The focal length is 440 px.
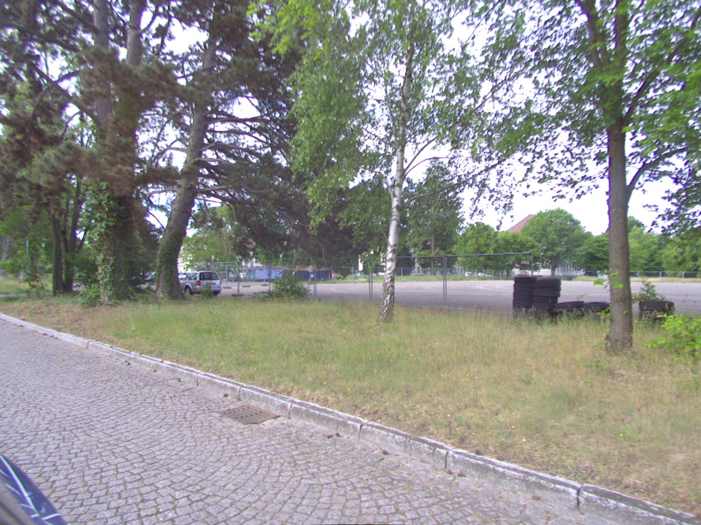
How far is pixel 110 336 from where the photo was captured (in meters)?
9.31

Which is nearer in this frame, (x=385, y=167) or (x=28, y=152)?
(x=385, y=167)

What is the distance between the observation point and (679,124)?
13.8 ft

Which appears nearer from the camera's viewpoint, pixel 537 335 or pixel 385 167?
pixel 537 335

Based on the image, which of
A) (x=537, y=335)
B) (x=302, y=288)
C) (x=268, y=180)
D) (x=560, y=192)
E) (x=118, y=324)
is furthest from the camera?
(x=302, y=288)

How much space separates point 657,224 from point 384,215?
617 centimetres

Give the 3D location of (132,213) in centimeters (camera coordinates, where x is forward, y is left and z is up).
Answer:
(1512, 744, 164)

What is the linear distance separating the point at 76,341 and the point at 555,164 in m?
10.2

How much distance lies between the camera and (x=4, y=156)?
45.9ft

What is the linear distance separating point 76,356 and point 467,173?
895 centimetres

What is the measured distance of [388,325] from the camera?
9426mm

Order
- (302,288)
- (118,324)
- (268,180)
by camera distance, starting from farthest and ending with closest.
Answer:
(302,288) > (268,180) > (118,324)

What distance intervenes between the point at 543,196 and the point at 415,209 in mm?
3875

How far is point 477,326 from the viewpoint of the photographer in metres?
9.64

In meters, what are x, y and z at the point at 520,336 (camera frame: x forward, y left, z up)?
(8.27, -3.26, -1.38)

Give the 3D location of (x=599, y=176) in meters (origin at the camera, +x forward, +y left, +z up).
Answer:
(6.81, -3.94, 1.32)

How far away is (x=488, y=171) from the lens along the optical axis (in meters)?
10.6

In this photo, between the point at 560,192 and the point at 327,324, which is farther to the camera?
the point at 327,324

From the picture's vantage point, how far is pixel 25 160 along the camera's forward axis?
14.5m

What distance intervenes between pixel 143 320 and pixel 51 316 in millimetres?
5792

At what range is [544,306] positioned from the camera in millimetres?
11172

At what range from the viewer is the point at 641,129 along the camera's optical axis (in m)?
4.54

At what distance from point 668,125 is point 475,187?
245 inches
